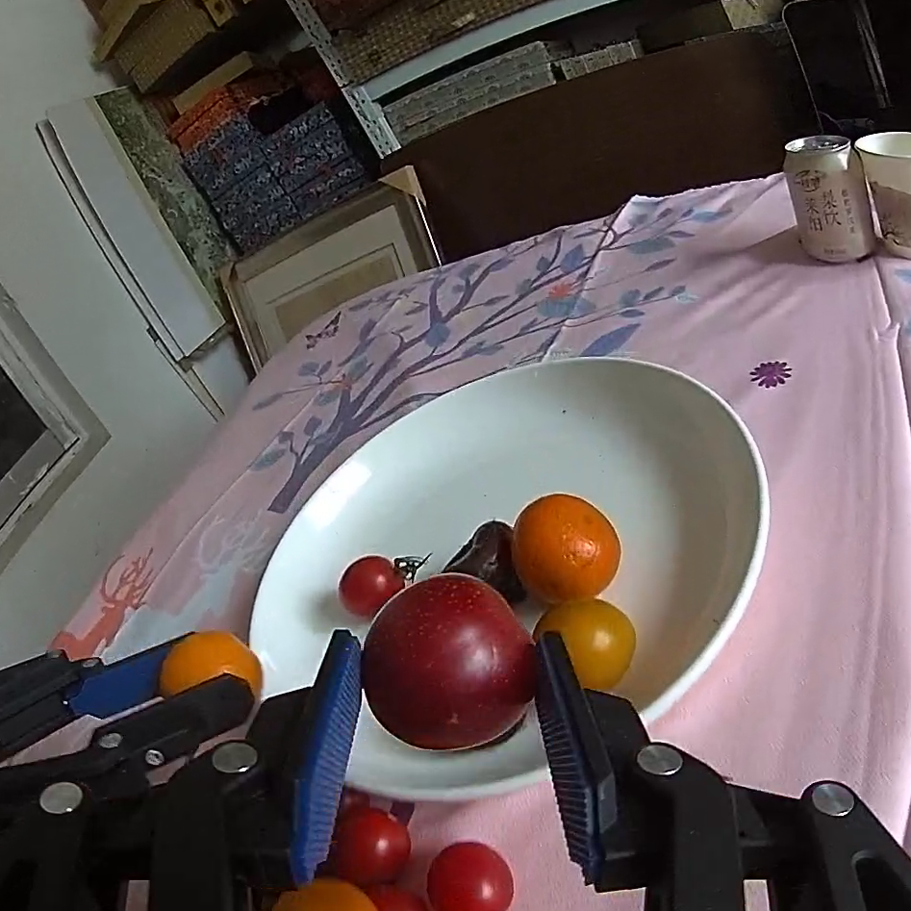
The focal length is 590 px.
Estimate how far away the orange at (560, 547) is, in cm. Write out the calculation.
True span ≈ 4.2 cm
Edges: (512, 554), (617, 539)
Apparent span = √((617 − 512)² + (554 − 539)²) = 106 px
Distance = focal length × true span / apparent span = 590 × 4.2 / 106 = 23.4 cm
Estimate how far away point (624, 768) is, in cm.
7.6
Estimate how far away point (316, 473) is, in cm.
46.1
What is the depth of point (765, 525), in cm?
19.5
